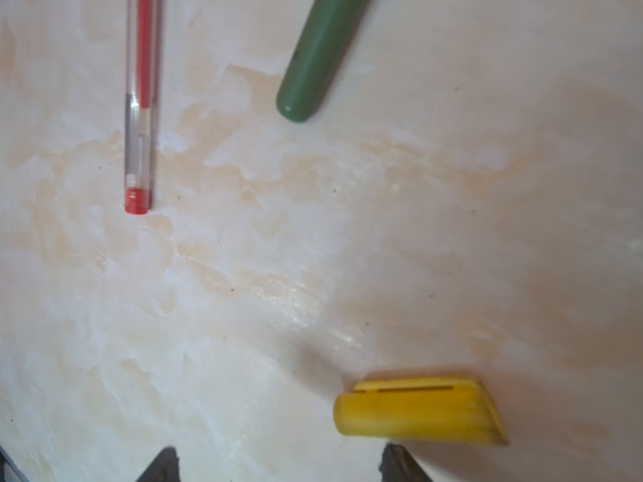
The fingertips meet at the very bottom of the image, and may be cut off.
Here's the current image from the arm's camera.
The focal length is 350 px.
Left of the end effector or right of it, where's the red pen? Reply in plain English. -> Relative to the end effector, the red pen falls on the left.
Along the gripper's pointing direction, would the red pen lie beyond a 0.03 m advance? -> Yes.
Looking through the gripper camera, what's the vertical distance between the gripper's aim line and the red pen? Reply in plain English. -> In the end effector frame, the vertical misalignment between the approach axis and the red pen is 0.092 m up.
